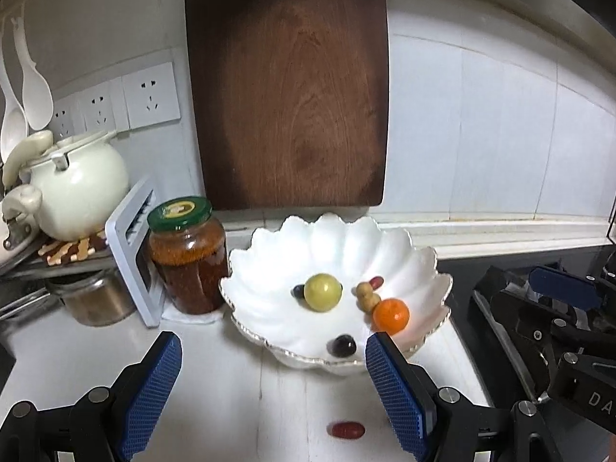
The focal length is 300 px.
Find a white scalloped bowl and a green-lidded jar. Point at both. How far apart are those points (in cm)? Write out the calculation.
White scalloped bowl: pixel (355, 252), depth ≈ 46.0 cm
Green-lidded jar: pixel (186, 241), depth ≈ 34.1 cm
Difference across the image ≈ 23.3 cm
Depth difference = 46.0 - 34.1 = 11.9 cm
Total distance = √(difference across the image² + depth difference²) = √(23.3² + 11.9²) = 26.2 cm
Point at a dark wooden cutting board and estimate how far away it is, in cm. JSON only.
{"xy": [289, 58], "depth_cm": 32.3}
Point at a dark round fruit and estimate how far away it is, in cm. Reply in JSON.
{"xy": [342, 346], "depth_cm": 30.9}
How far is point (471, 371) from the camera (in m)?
0.281
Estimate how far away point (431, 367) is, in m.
0.298
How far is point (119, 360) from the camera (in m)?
0.342
